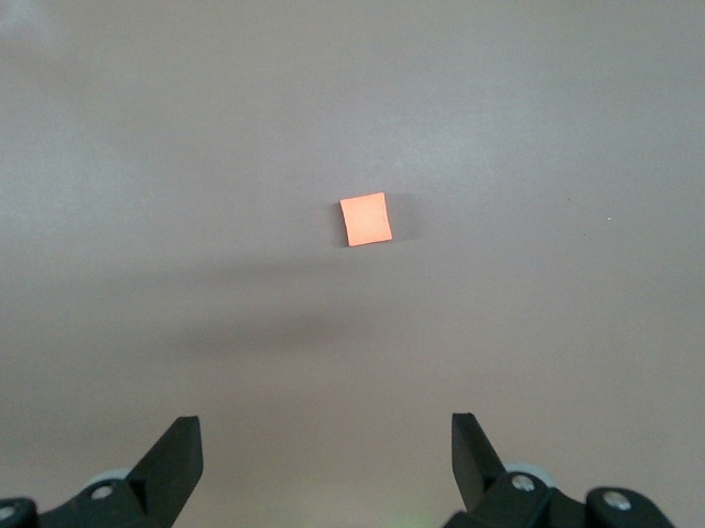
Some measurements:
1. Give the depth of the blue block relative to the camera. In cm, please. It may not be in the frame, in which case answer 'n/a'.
n/a
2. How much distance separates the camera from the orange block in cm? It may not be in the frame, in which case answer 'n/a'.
~58 cm
